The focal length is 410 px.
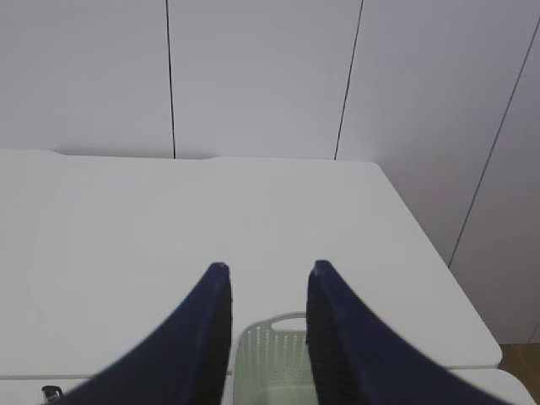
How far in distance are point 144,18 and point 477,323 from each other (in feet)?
2.674

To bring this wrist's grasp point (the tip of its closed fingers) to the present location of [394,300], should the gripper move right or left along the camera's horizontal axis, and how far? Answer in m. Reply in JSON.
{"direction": "right", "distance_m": 0.188}

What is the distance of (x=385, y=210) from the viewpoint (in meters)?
0.853

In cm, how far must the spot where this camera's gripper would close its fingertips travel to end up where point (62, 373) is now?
49.2

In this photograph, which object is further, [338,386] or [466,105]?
[466,105]

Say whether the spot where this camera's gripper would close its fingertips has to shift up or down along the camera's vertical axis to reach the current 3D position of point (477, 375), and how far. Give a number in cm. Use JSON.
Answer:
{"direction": "down", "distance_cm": 21.5}

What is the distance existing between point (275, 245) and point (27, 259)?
1.315 ft

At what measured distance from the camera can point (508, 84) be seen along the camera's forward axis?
3.200 feet

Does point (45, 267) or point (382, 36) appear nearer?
point (45, 267)

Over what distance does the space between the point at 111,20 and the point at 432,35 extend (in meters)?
0.676

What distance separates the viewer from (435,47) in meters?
0.921

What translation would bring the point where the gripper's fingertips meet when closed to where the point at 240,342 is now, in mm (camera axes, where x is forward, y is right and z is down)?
(322, -32, 142)

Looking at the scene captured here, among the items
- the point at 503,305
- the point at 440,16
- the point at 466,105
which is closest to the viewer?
the point at 440,16

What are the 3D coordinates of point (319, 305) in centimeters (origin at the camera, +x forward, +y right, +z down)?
(9.9, 1.1, 2.8)

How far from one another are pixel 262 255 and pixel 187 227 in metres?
0.155

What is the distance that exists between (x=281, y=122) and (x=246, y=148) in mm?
107

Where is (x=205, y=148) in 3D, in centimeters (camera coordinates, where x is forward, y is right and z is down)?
(100.6, -16.1, -9.3)

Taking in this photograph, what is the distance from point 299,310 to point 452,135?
2.179 feet

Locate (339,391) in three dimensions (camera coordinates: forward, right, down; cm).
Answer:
(7.9, 1.3, 3.9)

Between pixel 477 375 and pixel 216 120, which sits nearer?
pixel 477 375

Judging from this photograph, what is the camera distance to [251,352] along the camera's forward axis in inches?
18.19

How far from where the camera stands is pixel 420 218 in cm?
115.1

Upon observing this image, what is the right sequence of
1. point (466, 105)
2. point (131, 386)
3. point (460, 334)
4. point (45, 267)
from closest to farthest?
point (131, 386) → point (460, 334) → point (45, 267) → point (466, 105)

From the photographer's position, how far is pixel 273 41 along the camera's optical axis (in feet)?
2.928

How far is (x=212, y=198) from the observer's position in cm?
85.2

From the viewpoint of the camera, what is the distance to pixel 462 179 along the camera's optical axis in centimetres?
109.5

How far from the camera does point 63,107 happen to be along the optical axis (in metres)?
0.935
